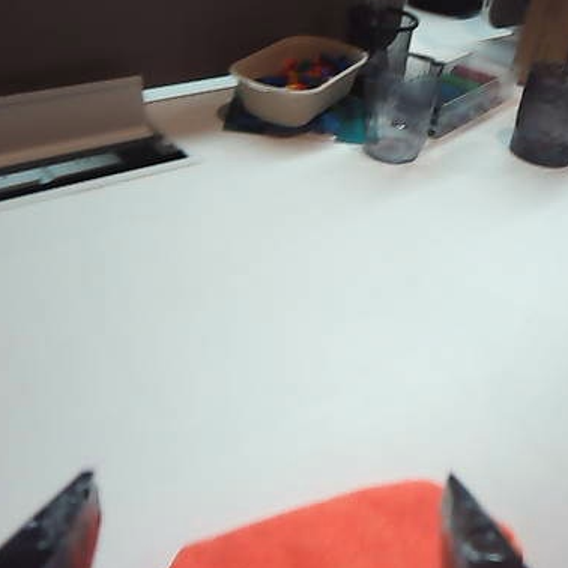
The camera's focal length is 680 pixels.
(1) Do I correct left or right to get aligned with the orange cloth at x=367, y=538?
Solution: From what I can see, right.
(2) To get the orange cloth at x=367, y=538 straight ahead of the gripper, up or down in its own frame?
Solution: You'd move down.
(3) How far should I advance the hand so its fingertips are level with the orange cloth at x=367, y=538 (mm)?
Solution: That'd be 164 mm.
